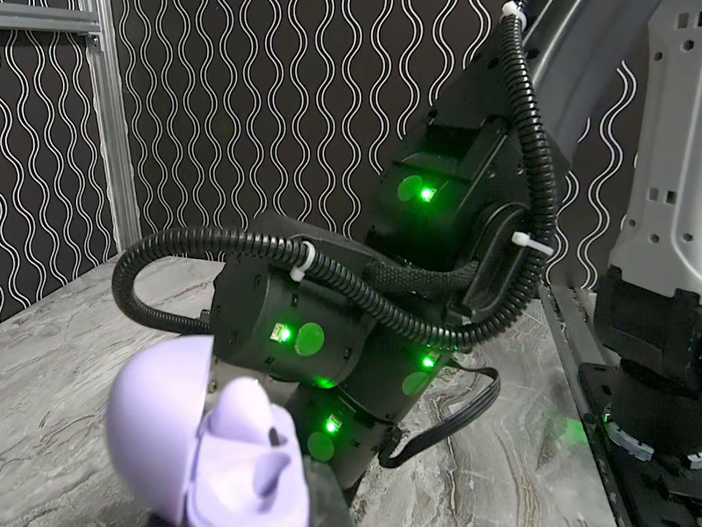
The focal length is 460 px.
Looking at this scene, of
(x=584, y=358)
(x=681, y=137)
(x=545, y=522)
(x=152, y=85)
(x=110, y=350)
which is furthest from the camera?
(x=152, y=85)

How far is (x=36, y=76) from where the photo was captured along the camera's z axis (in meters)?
0.631

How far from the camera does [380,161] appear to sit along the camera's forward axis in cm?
71.9

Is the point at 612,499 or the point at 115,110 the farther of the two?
the point at 115,110

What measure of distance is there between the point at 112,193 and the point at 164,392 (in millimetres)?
885

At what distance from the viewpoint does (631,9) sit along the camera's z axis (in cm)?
25.2

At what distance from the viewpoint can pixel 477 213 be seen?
0.233 meters

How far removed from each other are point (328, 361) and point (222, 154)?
637mm

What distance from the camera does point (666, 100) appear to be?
340 millimetres

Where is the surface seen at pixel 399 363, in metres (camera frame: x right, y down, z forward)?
(0.021, 0.045, 0.239)

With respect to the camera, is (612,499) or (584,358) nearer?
(612,499)

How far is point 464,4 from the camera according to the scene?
62.1 centimetres

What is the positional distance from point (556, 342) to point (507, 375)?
0.097 meters

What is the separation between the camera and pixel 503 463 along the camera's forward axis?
43.1 cm

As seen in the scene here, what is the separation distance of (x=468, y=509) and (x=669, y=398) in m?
0.171

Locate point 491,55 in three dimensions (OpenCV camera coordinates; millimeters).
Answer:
(69, -101, 251)

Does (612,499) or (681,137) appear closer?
(681,137)

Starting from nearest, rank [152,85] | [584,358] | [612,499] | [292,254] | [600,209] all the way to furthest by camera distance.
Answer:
1. [292,254]
2. [612,499]
3. [584,358]
4. [600,209]
5. [152,85]

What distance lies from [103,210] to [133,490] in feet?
2.868

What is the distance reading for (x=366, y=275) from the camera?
0.218 m

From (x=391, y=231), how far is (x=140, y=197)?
0.745 m

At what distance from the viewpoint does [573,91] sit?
0.811 feet

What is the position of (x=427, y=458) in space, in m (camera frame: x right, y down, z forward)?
(0.060, 0.155, 0.428)
